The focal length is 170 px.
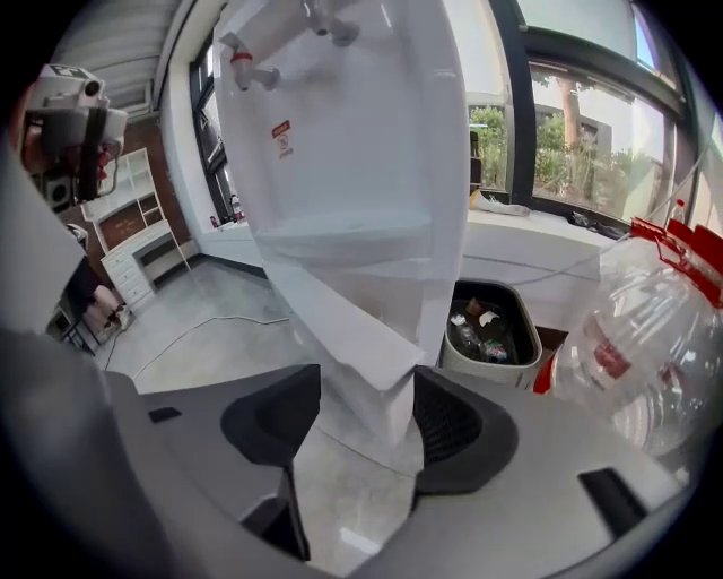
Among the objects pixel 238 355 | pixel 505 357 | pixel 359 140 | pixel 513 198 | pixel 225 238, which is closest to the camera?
pixel 359 140

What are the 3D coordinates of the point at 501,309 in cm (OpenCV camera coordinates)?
(38.2, 6.8, 39.7)

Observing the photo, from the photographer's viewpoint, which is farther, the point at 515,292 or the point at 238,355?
the point at 238,355

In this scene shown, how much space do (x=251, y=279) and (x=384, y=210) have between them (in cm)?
130.6

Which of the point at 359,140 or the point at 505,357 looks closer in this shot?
the point at 359,140

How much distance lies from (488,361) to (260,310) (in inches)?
38.17

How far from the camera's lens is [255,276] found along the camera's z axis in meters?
1.185

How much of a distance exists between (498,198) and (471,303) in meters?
0.414

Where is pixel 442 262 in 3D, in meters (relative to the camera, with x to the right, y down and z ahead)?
(0.073, -0.020, 0.149)

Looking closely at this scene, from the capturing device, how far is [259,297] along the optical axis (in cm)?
93.1

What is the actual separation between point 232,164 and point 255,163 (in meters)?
0.043

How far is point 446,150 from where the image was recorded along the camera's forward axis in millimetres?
101

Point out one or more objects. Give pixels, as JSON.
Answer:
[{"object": "white cabinet door", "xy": [353, 331]}, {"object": "windows", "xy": [586, 123]}]

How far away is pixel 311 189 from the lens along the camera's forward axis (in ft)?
0.622

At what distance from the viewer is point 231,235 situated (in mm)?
1062

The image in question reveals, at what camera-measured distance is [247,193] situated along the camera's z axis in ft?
0.691

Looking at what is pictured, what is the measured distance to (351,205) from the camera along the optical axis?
0.179 m

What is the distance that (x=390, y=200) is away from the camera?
0.517ft
